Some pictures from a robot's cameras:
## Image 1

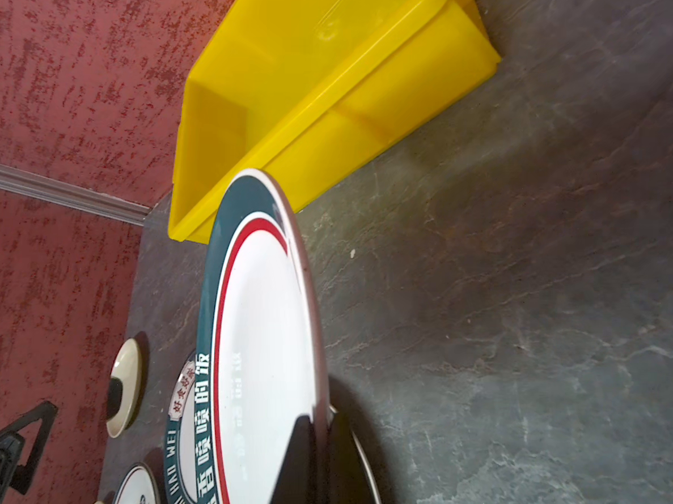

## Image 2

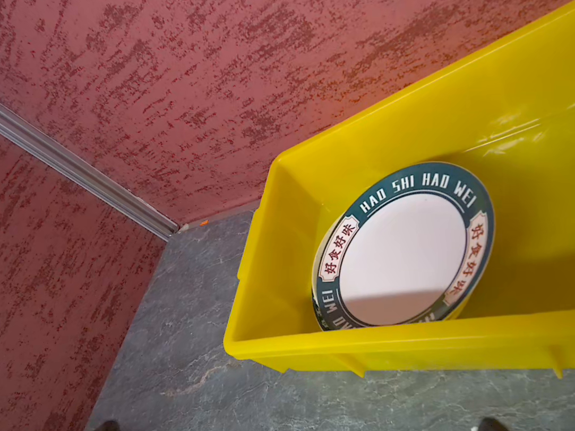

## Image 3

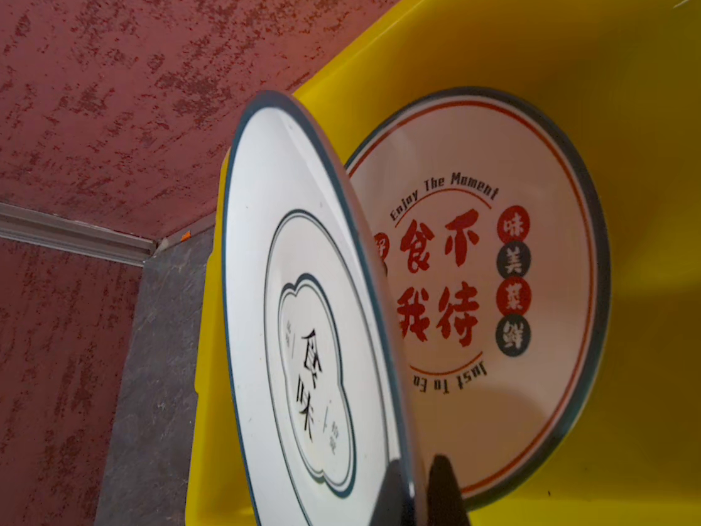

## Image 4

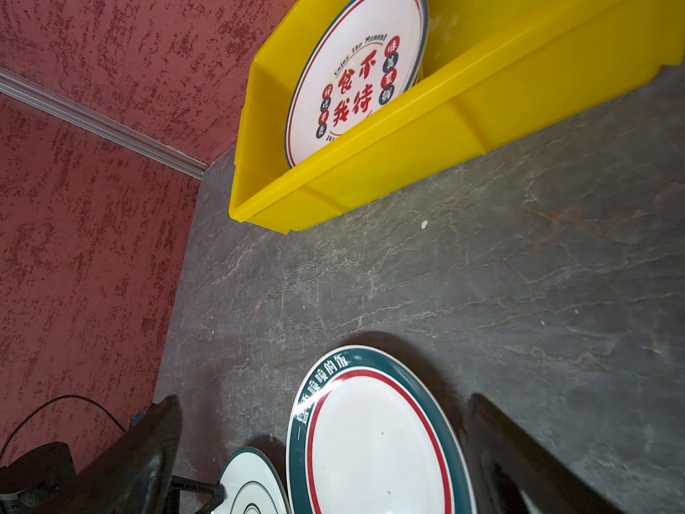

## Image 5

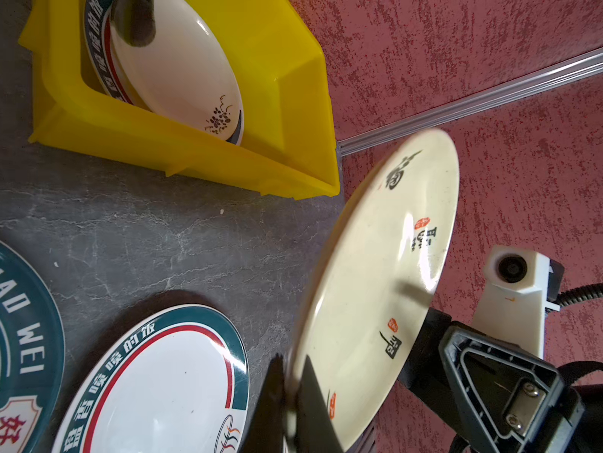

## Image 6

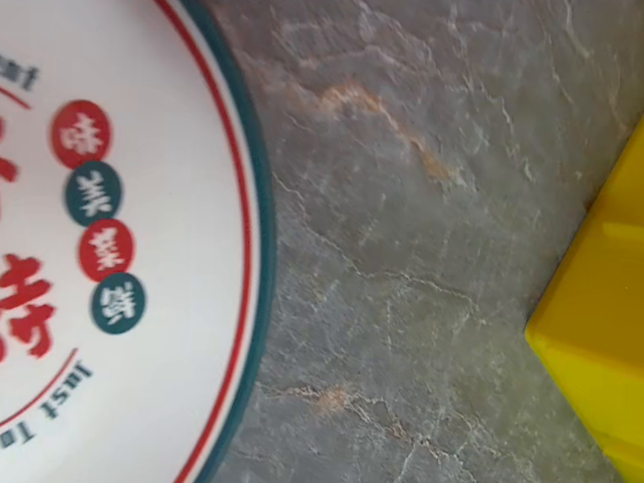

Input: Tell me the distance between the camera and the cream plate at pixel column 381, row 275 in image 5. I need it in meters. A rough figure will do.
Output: I'd estimate 0.15 m.
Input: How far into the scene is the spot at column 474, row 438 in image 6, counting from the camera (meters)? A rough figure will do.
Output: 0.32 m.
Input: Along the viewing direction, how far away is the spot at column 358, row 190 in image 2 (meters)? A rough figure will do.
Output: I'd estimate 0.45 m.
